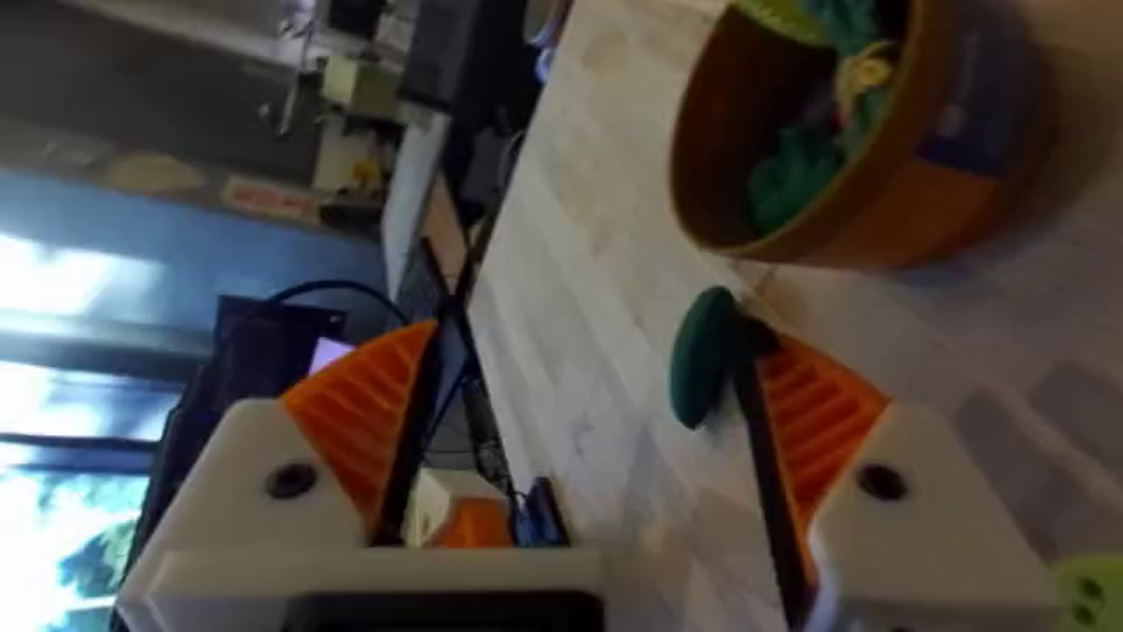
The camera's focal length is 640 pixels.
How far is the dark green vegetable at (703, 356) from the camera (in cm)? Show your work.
Actual span ≈ 8.9 cm
Edges: (685, 425), (722, 288)
Span in pixels = sqrt((722 - 685)^2 + (425 - 288)^2) = 142 px
Depth = focal length * actual span / span in pixels = 640 * 8.9 / 142 = 40.1 cm
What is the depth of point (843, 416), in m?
0.17
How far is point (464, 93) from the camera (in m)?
2.02
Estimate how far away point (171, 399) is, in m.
3.03
